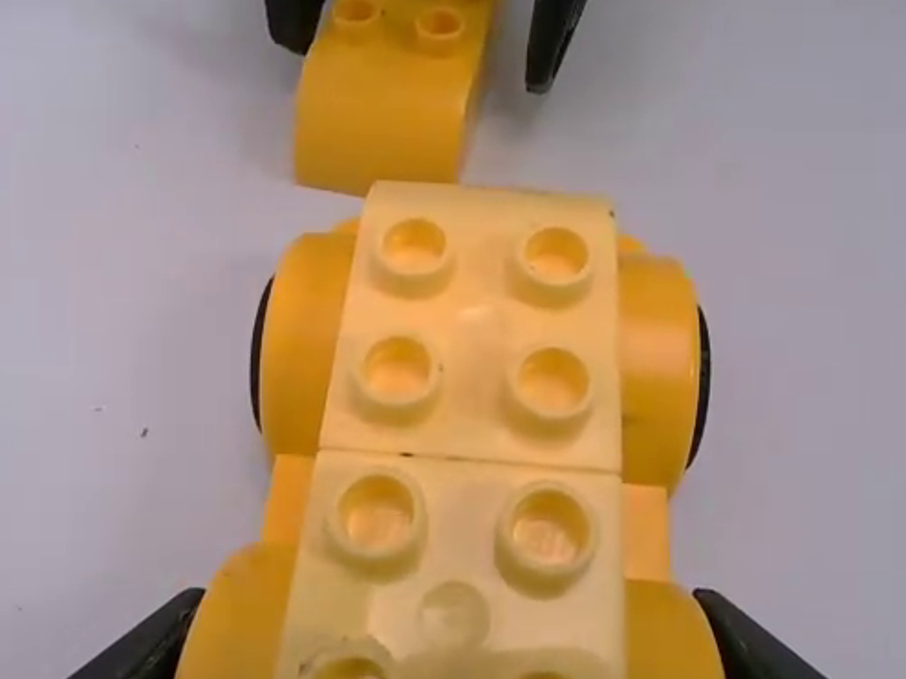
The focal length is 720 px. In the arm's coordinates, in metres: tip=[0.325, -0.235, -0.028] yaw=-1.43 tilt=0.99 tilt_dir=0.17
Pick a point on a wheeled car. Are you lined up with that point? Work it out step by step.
Wheeled car: pixel (465, 337)
Spot straight below the gripper: (440, 632)
Error right in the picture ≈ 0.004 m
Error up in the picture ≈ 0.026 m
Picture right, in the arm's axes = (cos(yaw), sin(yaw)) = (cos(-1.43), sin(-1.43)) = (0.140, -0.990)
Picture up, in the arm's axes = (-sin(yaw), cos(yaw)) = (0.990, 0.140)
Move = error right × picture right + error up × picture up = 0.004 × (0.140, -0.990) + 0.026 × (0.990, 0.140) = (0.026, 0.000) m
Goal = tip + move = (0.325, -0.235) + (0.026, 0.000) = (0.351, -0.235) m
Length of the move = √(0.026² + 0.000²) = 0.026 m
Lined up (within 0.02 m)? 0.026 ≥ 0.02, so no
